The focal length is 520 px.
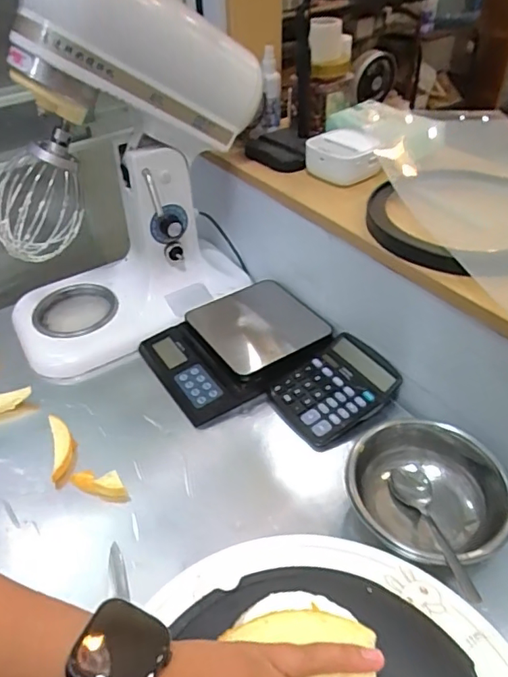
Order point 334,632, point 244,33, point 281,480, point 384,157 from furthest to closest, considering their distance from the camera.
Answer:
point 244,33 → point 384,157 → point 281,480 → point 334,632

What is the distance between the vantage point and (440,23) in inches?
91.27

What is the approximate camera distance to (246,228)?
871 millimetres

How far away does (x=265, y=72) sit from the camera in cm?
77.8

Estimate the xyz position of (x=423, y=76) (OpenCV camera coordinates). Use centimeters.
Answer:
(76.0, -117.7, 235.9)

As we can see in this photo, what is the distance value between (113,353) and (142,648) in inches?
21.98

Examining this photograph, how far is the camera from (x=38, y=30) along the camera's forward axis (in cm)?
54.8

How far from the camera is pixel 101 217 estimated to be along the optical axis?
0.990 m

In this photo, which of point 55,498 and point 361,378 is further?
point 361,378

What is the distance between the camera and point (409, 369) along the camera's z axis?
0.656 meters

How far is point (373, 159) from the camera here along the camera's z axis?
70.9cm

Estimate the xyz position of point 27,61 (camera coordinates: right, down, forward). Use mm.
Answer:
(-265, -323, 591)

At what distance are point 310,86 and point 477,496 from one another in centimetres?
60.4

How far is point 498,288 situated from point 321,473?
0.935ft

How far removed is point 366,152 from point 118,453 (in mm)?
511

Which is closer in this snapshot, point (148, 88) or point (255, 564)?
point (255, 564)

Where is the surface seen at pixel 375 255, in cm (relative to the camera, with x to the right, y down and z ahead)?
(14.2, -9.7, 61.3)

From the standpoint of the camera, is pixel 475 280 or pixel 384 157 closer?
pixel 475 280

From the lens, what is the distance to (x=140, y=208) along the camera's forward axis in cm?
75.6

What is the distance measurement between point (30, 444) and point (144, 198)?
1.221 feet

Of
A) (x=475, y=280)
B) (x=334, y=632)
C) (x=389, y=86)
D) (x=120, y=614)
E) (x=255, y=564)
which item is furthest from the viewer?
(x=389, y=86)

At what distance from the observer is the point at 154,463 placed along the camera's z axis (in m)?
0.639

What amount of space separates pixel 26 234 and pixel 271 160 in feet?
1.205
